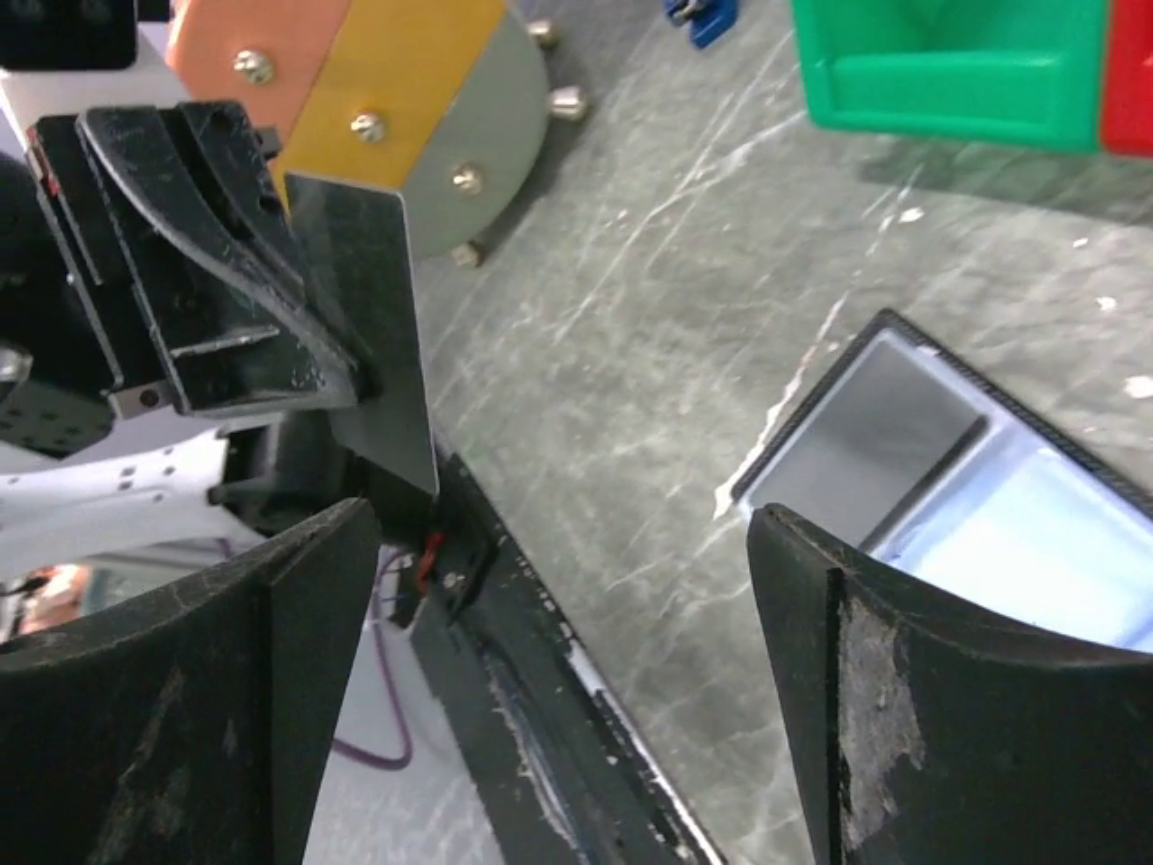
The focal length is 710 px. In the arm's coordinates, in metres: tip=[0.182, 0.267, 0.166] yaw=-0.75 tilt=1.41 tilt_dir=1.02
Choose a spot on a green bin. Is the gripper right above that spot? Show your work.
Green bin: at (986, 71)
Spot straight below the gripper: (937, 600)
Error right in the picture ≈ 0.071 m
Error up in the picture ≈ 0.151 m
Picture right, in the arm's axes = (cos(yaw), sin(yaw)) = (cos(-0.75), sin(-0.75)) = (0.732, -0.682)
Picture up, in the arm's axes = (-sin(yaw), cos(yaw)) = (0.682, 0.732)
Move = error right * picture right + error up * picture up = 0.071 * (0.732, -0.682) + 0.151 * (0.682, 0.732) = (0.155, 0.062) m
Target = tip + move = (0.182, 0.267) + (0.155, 0.062) = (0.337, 0.329) m
Distance to move = sqrt(0.155^2 + 0.062^2) = 0.167 m
Lined up (within 0.02 m)? 0.167 >= 0.02, so no
